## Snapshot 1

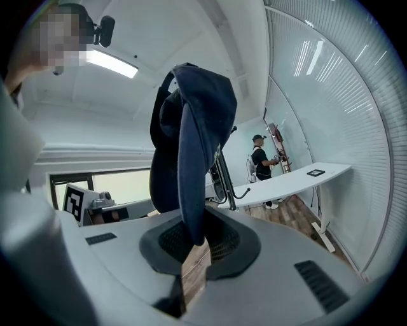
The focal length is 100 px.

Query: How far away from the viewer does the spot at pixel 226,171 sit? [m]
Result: The spot at pixel 226,171 sits 0.48 metres from the camera.
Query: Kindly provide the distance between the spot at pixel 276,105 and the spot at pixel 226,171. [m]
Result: The estimated distance from the spot at pixel 226,171 to the spot at pixel 276,105 is 2.03 metres.
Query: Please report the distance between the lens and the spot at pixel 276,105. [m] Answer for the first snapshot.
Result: Measured from the camera, the spot at pixel 276,105 is 1.50 metres away.
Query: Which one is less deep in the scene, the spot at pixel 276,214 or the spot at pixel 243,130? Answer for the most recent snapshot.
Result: The spot at pixel 276,214 and the spot at pixel 243,130 differ in depth, and the closer of them is the spot at pixel 276,214.
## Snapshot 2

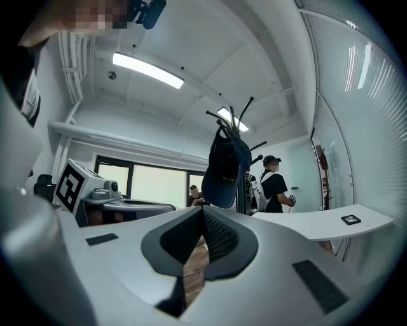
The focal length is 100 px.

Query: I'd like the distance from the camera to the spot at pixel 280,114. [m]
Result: In this image, the depth of the spot at pixel 280,114 is roughly 2.52 metres.
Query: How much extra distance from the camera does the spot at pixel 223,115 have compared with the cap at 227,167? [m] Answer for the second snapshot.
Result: Relative to the camera, the spot at pixel 223,115 is deeper than the cap at 227,167 by 1.78 metres.
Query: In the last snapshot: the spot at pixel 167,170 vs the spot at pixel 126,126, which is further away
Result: Comparing the spot at pixel 167,170 with the spot at pixel 126,126, the object at greater depth is the spot at pixel 167,170.
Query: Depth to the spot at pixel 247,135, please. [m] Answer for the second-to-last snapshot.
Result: The estimated depth of the spot at pixel 247,135 from the camera is 3.13 metres.
